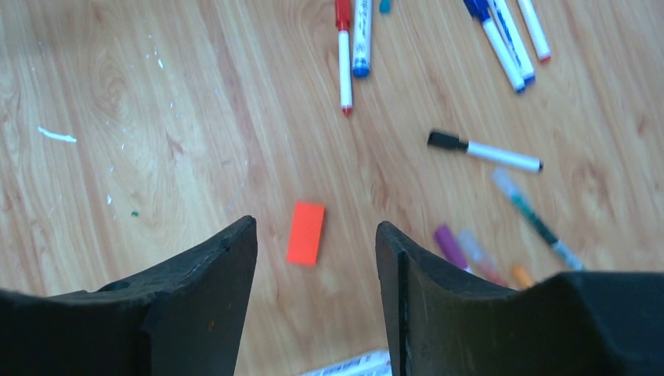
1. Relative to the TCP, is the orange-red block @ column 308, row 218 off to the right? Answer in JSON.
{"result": false}
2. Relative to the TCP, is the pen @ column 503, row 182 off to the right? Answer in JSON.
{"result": true}
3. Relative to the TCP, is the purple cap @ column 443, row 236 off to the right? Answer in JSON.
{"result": true}
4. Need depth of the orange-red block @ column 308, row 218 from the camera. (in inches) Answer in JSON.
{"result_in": 10.9}
